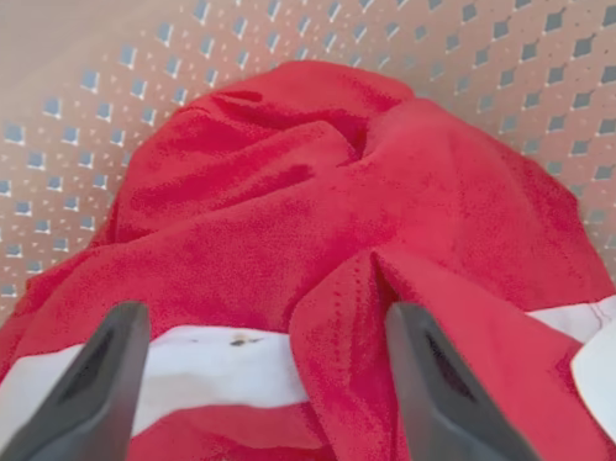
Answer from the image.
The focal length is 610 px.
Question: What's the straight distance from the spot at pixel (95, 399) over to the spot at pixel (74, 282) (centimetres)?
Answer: 10.1 cm.

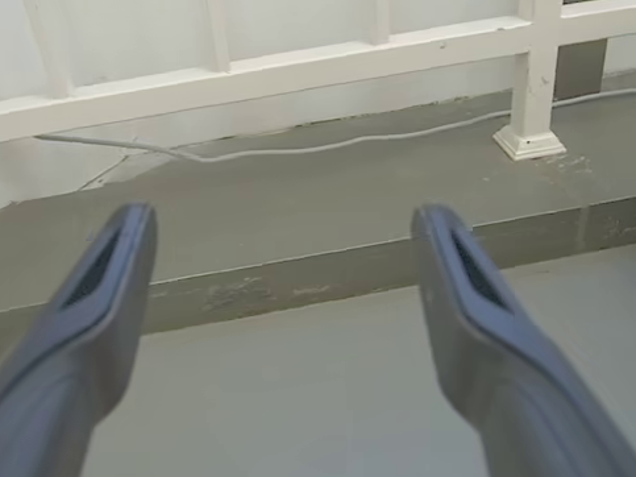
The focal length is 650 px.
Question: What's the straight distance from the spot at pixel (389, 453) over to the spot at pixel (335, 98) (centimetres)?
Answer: 58.0 cm.

